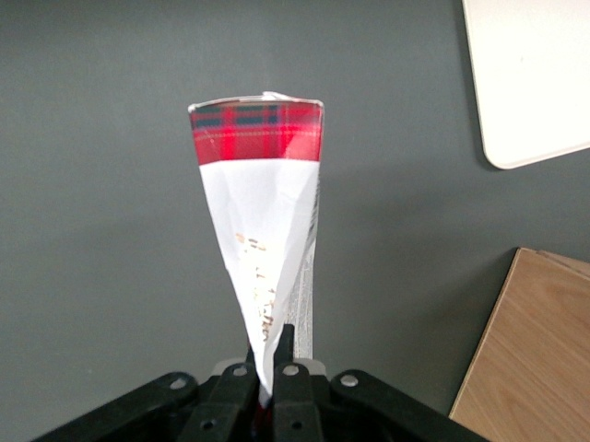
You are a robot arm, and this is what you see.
Camera distance of the red cookie box at <263, 250>?
A) 0.119 meters B) 0.073 meters
Answer: A) 0.119 meters
From the camera, how far is the tray at <534, 83>?
A) 0.465 meters B) 0.296 meters
Answer: A) 0.465 meters
Camera distance of the spot at <202, 276>?
A) 1.044 meters B) 0.137 meters C) 0.530 meters D) 0.269 meters
Answer: C) 0.530 meters
what is distance of the spot at <323, 368> to the camera
A) 0.032 meters B) 0.016 meters C) 0.067 meters D) 0.139 meters
Answer: D) 0.139 meters
How far are the tray at <534, 83> and the red cookie box at <263, 250> from each other?
A) 0.121 meters B) 0.059 meters C) 0.249 meters D) 0.511 meters
Answer: D) 0.511 meters
does the spot at <246, 364> exceed 0.2 meters in distance from the camera
A) No B) Yes
Answer: A) No
If you measured straight from the spot at <246, 364> to the spot at <154, 187> with a ruler, what would you get?
A) 0.430 meters B) 0.144 meters C) 0.743 meters D) 0.249 meters
Answer: A) 0.430 meters
Guess how far the spot at <236, 207> is from the lens.
A) 0.120 meters B) 0.056 meters
Answer: A) 0.120 meters
